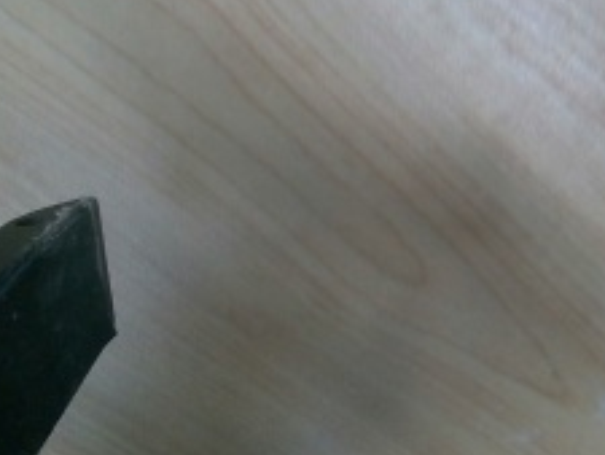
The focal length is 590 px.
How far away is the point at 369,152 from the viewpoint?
116 mm

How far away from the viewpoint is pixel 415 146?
0.116 m

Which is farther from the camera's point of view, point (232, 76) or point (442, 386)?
point (442, 386)

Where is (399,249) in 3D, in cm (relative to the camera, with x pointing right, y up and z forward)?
(2.1, -0.4, 12.3)

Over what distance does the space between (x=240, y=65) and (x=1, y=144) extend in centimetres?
4.8

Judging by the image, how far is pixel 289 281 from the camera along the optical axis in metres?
0.125

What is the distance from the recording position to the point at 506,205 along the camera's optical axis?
0.120 meters

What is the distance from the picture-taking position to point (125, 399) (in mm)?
133

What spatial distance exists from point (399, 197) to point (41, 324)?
70 millimetres

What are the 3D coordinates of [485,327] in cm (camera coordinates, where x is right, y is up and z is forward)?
(4.1, -2.2, 12.9)

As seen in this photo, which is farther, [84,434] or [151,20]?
[84,434]

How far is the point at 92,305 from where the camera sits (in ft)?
0.300

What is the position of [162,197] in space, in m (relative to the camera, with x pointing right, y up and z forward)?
(-0.028, 0.006, 0.119)

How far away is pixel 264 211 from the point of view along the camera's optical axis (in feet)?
0.394

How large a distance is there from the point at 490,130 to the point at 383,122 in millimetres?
22

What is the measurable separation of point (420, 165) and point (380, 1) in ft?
0.108

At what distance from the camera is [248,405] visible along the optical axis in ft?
0.441

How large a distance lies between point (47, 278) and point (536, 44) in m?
0.095

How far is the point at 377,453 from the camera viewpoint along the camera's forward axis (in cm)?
13.9

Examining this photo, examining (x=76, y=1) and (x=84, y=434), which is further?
(x=84, y=434)
